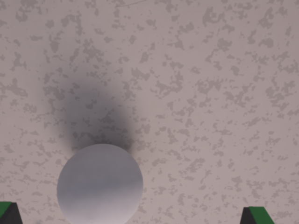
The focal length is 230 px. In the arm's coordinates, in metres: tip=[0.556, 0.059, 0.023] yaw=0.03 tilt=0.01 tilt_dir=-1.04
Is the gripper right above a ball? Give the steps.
Ball: pixel (100, 186)
Spot straight below the gripper: (140, 118)
Gap right in the picture: about -0.026 m
Gap up in the picture: about -0.023 m
Picture right, in the arm's axes = (cos(yaw), sin(yaw)) = (cos(0.03), sin(0.03)) = (1.000, 0.030)
Picture up, in the arm's axes = (-sin(yaw), cos(yaw)) = (-0.030, 1.000)
Move = gap right * picture right + gap up * picture up = -0.026 * (1.000, 0.030) + (-0.023) * (-0.030, 1.000) = (-0.025, -0.024) m
New position = tip + move = (0.556, 0.059) + (-0.025, -0.024) = (0.531, 0.035) m
Distance to move = sqrt((-0.025)^2 + (-0.024)^2) = 0.035 m
Lined up (within 0.02 m)? 0.035 >= 0.02, so no
